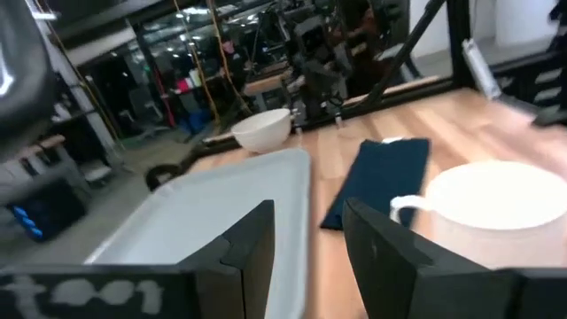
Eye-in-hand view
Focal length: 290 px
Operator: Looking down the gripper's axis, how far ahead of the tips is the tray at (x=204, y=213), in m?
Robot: Roughly 0.356 m
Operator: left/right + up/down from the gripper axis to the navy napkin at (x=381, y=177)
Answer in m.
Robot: Right: 0.133 m; down: 0.113 m
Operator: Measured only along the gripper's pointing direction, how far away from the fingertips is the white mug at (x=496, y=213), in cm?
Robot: Roughly 7.3 cm
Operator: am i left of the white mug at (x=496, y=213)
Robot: Yep
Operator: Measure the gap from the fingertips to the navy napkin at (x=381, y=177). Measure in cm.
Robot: Roughly 35.0 cm
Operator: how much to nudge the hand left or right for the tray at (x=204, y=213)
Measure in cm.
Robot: Left: 15.7 cm
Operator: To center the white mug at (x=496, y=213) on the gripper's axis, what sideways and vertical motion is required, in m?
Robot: Right: 0.132 m; down: 0.042 m
